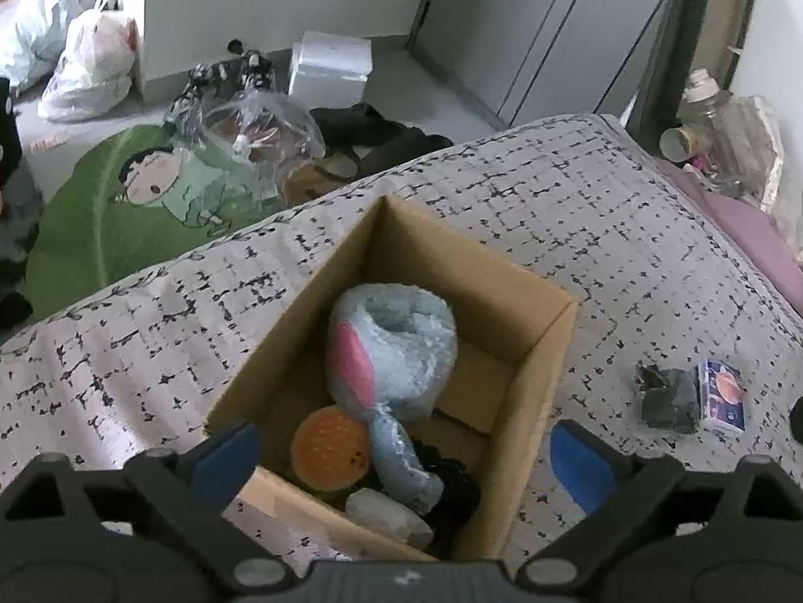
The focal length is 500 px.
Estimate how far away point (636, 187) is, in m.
0.562
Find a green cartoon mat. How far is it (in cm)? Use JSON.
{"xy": [144, 195], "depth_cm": 90.6}
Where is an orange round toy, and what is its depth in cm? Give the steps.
Pixel: (331, 456)
Endpoints: (294, 431), (366, 478)
Apparent span = √((366 − 294)² + (478 − 431)²) = 86 px
Physical span ≈ 4.9 cm
Distance = focal length × physical span ÷ apparent span = 500 × 4.9 ÷ 86 = 28.5 cm
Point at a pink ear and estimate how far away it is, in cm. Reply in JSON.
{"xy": [355, 365], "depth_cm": 27.9}
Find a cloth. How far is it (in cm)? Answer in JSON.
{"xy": [666, 403], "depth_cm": 36.6}
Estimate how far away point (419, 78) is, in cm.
144.5
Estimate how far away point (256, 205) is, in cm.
95.9
